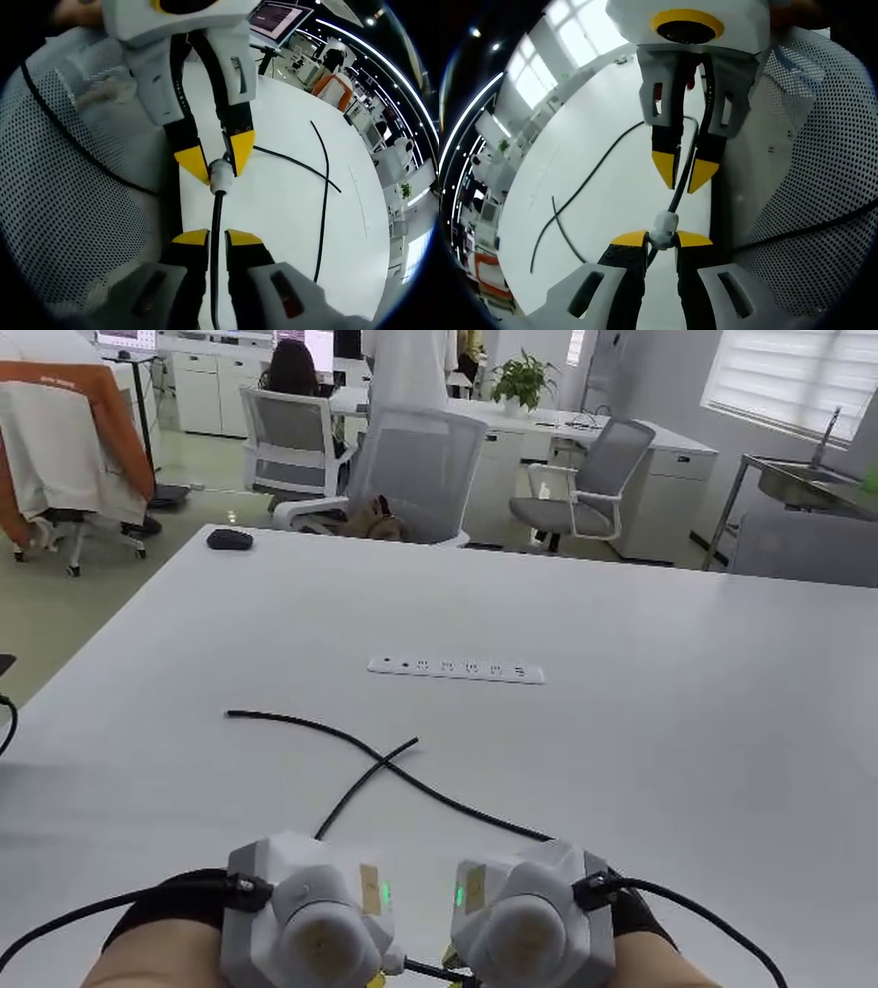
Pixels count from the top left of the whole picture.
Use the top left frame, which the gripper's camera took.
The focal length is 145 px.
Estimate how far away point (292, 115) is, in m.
0.399
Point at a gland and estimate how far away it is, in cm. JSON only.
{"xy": [221, 176], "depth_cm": 11.9}
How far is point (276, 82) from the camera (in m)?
0.515
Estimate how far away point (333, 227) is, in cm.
24.2
